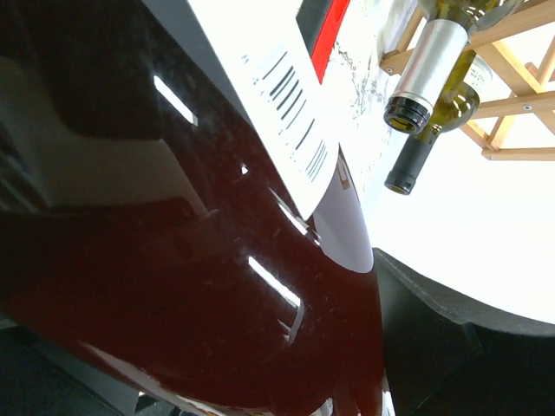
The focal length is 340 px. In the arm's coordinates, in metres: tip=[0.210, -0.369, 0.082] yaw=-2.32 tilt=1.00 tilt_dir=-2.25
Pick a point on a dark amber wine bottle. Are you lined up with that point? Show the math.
Dark amber wine bottle: at (453, 19)
Going straight down, the gripper lands at: (151, 195)
Offset right in the picture ~ 0.185 m
Offset up in the picture ~ 0.052 m
Picture right, in the arm's axes = (cos(yaw), sin(yaw)) = (cos(-2.32), sin(-2.32)) = (-0.681, -0.732)
Picture up, in the arm's axes = (-sin(yaw), cos(yaw)) = (0.732, -0.681)
Move = offset right * picture right + offset up * picture up = 0.185 * (-0.681, -0.732) + 0.052 * (0.732, -0.681) = (-0.088, -0.171) m
Target = tip + move = (0.210, -0.369) + (-0.088, -0.171) = (0.122, -0.540) m
Length of the move = sqrt((-0.088)**2 + (-0.171)**2) = 0.192 m
Lined up (within 0.02 m)? 0.192 >= 0.02, so no
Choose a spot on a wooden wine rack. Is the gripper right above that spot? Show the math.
Wooden wine rack: at (526, 80)
Going straight down, the gripper lands at: (151, 195)
Offset right in the picture ~ 0.313 m
Offset up in the picture ~ -0.022 m (measured in the arm's xy plane; from this camera angle, the point appears above the landing spot)
Picture right, in the arm's axes = (cos(yaw), sin(yaw)) = (cos(-2.32), sin(-2.32)) = (-0.681, -0.732)
Picture up, in the arm's axes = (-sin(yaw), cos(yaw)) = (0.732, -0.681)
Move = offset right * picture right + offset up * picture up = 0.313 * (-0.681, -0.732) + (-0.022) * (0.732, -0.681) = (-0.229, -0.214) m
Target = tip + move = (0.210, -0.369) + (-0.229, -0.214) = (-0.019, -0.583) m
Length of the move = sqrt((-0.229)**2 + (-0.214)**2) = 0.313 m
Lined up (within 0.02 m)? 0.313 >= 0.02, so no
